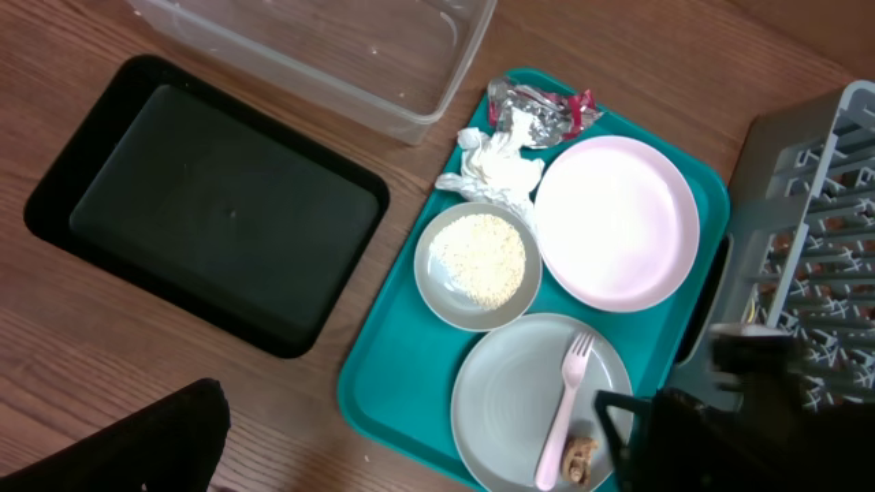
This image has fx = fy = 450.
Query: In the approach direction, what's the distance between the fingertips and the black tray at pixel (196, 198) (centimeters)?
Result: 33.2 cm
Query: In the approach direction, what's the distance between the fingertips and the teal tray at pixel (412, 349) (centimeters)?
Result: 28.0 cm
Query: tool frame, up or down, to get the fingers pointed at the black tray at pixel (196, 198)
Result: down
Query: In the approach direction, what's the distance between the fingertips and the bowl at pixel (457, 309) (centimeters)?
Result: 29.4 cm
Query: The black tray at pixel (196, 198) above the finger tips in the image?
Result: yes
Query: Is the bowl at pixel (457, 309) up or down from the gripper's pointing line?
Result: down
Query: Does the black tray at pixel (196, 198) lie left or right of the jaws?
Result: left
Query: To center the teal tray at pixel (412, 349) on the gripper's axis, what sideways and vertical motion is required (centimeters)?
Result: 2.6 cm left; 21.2 cm down
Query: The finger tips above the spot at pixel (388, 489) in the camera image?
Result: yes
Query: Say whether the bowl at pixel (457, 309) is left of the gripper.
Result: no
